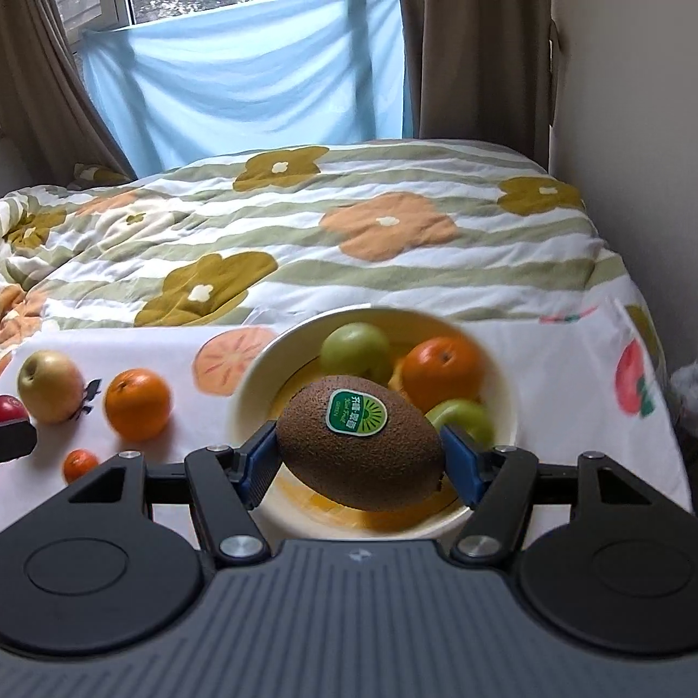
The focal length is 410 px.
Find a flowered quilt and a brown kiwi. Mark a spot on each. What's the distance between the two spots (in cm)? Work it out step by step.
Flowered quilt: pixel (466, 231), depth ~ 80.1 cm
Brown kiwi: pixel (394, 468), depth ~ 11.5 cm
Difference across the image ~ 32.9 cm
Depth difference = 80.1 - 11.5 = 68.6 cm
Total distance = sqrt(difference across the image**2 + depth difference**2) = sqrt(32.9**2 + 68.6**2) = 76.1 cm
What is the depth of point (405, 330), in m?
0.331
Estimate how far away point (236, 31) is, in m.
1.132
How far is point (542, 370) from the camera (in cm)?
31.3
